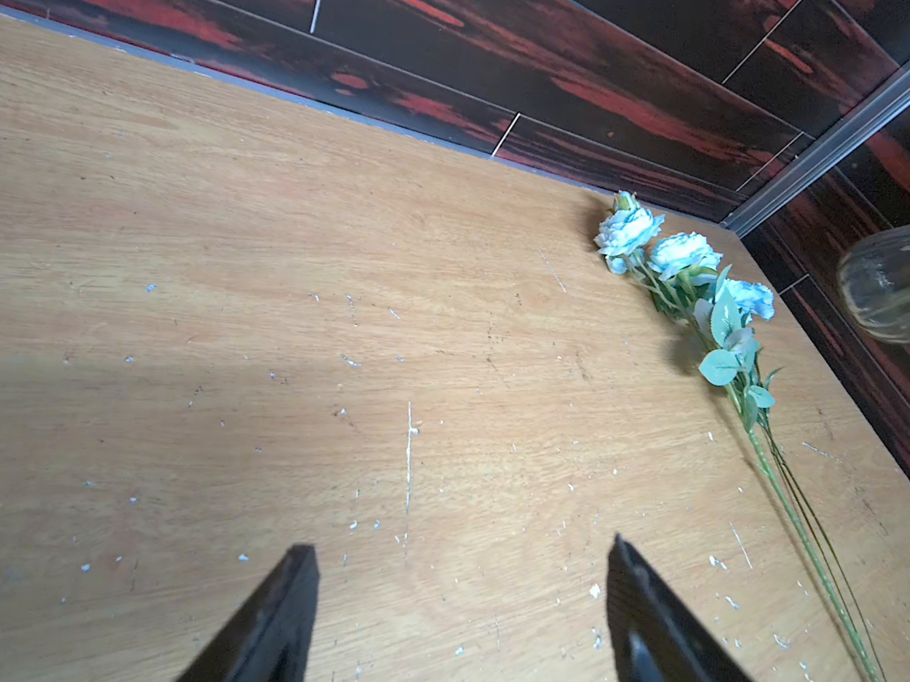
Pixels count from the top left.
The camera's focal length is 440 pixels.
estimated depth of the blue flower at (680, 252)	44.9 centimetres
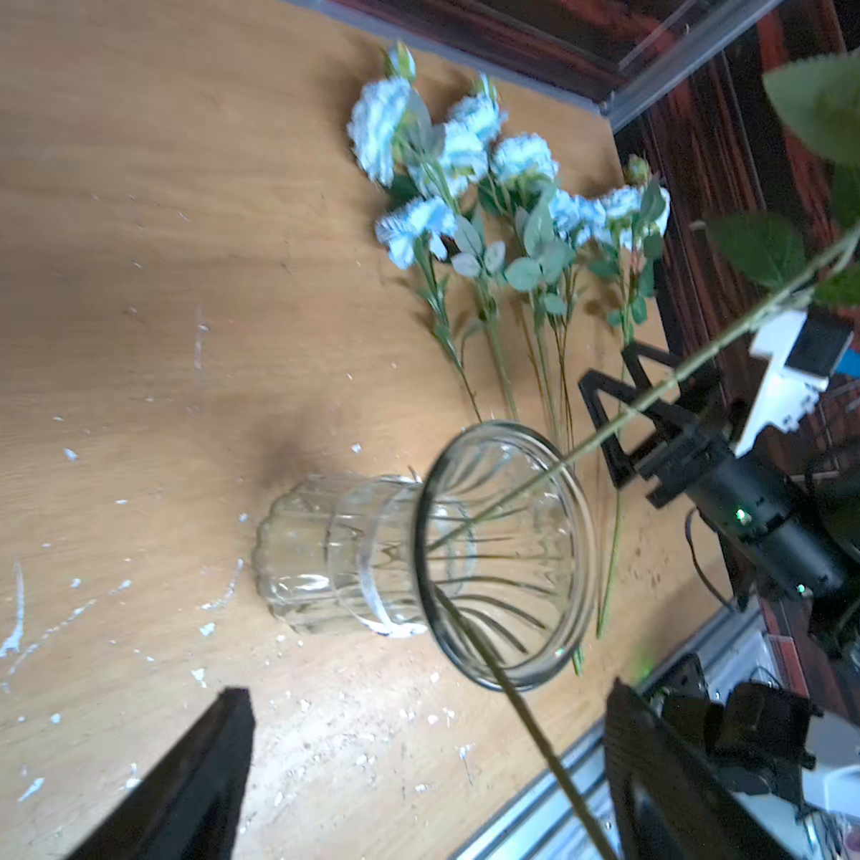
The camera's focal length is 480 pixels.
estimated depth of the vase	23.5 centimetres
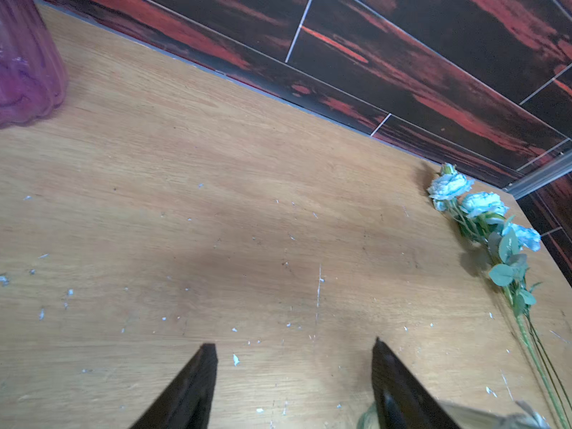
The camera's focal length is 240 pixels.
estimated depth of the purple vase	18.3 centimetres
